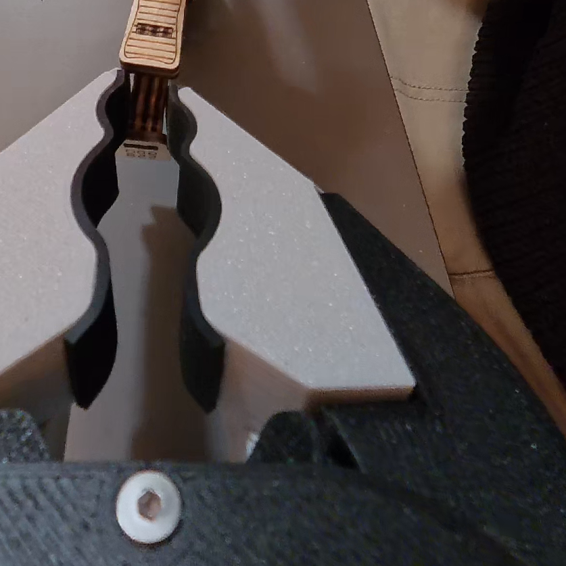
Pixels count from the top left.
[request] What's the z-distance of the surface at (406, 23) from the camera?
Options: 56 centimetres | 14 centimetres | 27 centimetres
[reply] 27 centimetres
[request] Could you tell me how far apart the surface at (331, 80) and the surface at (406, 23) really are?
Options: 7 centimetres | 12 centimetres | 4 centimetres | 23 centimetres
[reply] 12 centimetres
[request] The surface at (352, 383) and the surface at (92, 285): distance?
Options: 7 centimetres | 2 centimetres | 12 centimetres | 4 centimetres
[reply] 4 centimetres
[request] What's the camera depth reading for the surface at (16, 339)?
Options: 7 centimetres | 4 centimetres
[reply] 7 centimetres
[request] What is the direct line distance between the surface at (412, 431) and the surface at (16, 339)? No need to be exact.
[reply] 5 centimetres
